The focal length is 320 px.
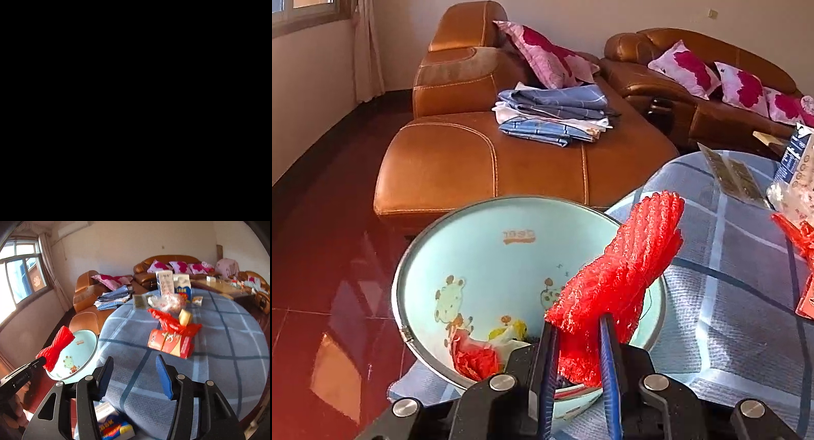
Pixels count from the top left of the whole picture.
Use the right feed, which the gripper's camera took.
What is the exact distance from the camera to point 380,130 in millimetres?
1940

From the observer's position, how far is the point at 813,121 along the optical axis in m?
1.966

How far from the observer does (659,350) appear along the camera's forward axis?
236 mm

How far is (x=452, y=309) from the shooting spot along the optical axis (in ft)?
1.127

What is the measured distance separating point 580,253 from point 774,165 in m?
0.442

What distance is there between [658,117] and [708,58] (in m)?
0.965

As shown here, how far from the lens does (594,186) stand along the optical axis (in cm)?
88.3

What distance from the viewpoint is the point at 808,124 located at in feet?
6.573

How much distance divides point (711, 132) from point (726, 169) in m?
1.698

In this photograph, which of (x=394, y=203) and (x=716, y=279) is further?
(x=394, y=203)

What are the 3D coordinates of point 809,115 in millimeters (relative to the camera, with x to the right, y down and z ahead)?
(2331, -1019, 1977)

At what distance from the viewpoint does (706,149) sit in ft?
1.433

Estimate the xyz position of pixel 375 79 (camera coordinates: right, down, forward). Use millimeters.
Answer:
(-1386, -1159, 2149)

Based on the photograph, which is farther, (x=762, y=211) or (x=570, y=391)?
(x=762, y=211)

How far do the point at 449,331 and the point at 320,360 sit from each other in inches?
27.77

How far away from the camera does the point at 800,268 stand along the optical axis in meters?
0.269

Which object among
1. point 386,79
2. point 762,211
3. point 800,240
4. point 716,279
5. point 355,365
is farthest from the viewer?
point 386,79

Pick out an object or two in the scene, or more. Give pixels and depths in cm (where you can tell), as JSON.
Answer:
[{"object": "brown leather sofa", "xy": [475, 155], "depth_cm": 89.8}, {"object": "red tiled floor", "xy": [295, 293]}, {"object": "pale blue cartoon-printed basin", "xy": [475, 262], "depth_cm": 34.9}, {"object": "red foam net sleeve", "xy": [623, 267]}]
